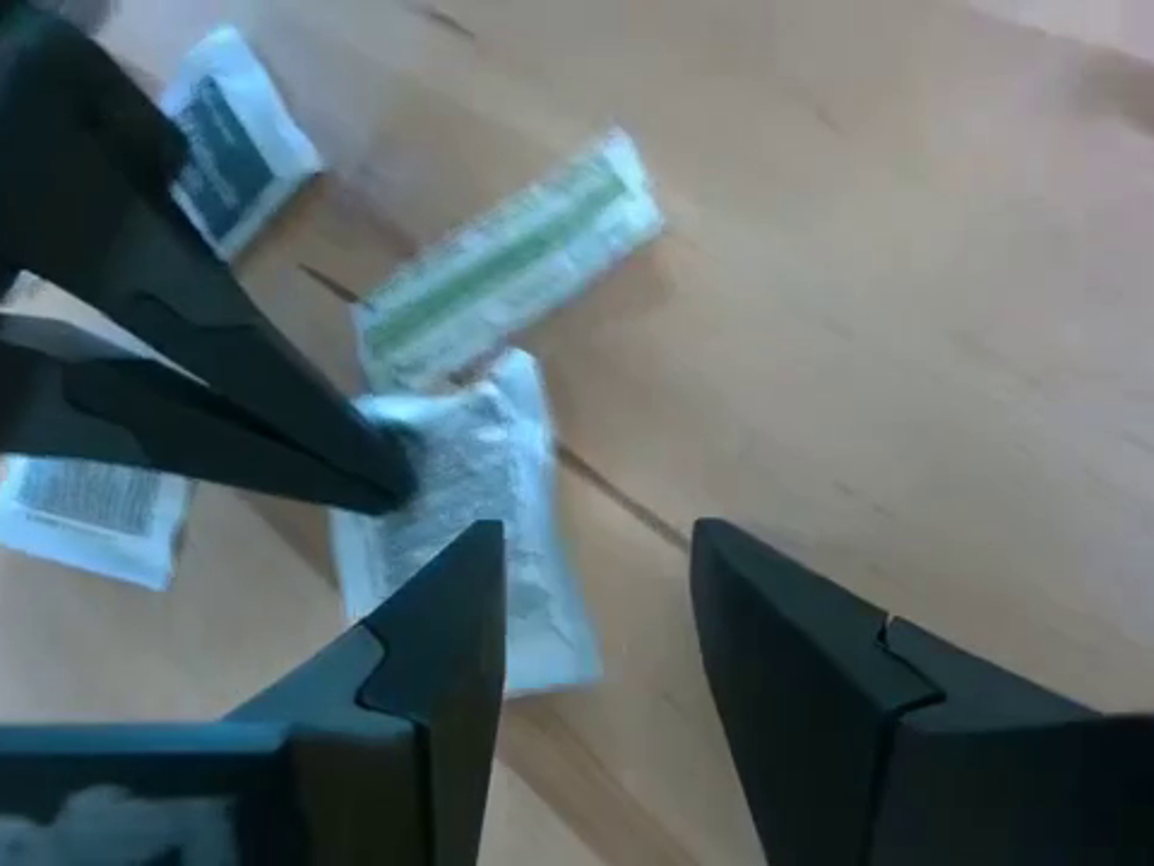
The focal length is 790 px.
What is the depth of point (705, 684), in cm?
11.0
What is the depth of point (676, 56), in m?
0.129
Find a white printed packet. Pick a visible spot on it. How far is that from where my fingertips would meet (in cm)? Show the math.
Where the fingertips would meet: at (618, 561), depth ≈ 10.9 cm
White printed packet: at (522, 261), depth ≈ 13.5 cm
Forward = object depth - fingertip depth = 13.5 - 10.9 = 2.6 cm
Right of the fingertips ≈ -1.4 cm
Down from the fingertips ≈ -4.7 cm
Straight-line distance = √(forward² + right² + down²) = √(2.6² + (-1.4)² + (-4.7)²) = 5.6 cm
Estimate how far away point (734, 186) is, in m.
0.121
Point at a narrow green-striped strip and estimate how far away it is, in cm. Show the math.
Position in the image: (479, 277)
Opposite edges: (374, 348), (623, 183)
Size in the image = √((623 - 374)² + (348 - 183)²) = 299 px
Physical size ≈ 5.3 cm
Distance from the camera = focal length · physical size / size in the image = 790 · 5.3 / 299 = 14.0 cm
